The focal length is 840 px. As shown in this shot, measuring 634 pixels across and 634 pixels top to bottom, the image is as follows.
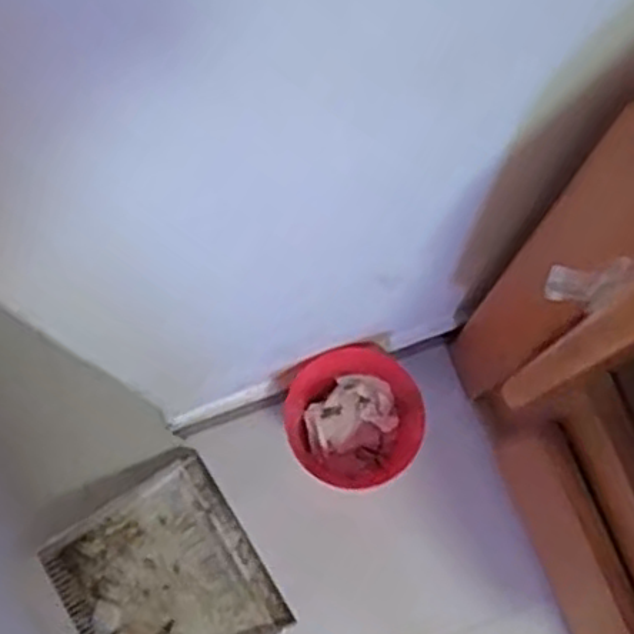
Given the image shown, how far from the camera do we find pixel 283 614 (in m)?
0.992

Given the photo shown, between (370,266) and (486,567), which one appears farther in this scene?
(486,567)

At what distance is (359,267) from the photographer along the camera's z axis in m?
0.742

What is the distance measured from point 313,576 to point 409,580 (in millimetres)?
112

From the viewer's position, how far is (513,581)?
3.191 ft

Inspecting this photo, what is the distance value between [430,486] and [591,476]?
241 millimetres

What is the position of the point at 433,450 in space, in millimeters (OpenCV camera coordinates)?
(136, 156, 979)

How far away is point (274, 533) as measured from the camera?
1.008 meters

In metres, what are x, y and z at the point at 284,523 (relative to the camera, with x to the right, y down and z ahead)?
(-0.038, 0.247, 1.009)

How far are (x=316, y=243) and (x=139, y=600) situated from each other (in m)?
0.514

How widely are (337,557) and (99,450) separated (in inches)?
14.49

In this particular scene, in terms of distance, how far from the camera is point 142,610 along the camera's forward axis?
995 millimetres

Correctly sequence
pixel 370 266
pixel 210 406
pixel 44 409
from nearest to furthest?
pixel 370 266 → pixel 210 406 → pixel 44 409

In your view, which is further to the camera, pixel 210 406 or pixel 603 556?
pixel 210 406

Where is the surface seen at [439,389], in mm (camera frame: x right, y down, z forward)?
(144, 85, 987)

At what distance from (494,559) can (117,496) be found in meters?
0.457

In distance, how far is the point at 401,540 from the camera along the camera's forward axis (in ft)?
3.213

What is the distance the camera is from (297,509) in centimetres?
100.6

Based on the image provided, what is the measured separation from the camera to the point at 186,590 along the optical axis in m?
1.008

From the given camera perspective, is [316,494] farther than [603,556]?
Yes

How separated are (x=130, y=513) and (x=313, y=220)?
1.543 feet

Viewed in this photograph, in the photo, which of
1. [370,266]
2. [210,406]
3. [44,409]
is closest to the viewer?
[370,266]

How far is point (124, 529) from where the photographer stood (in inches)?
39.82
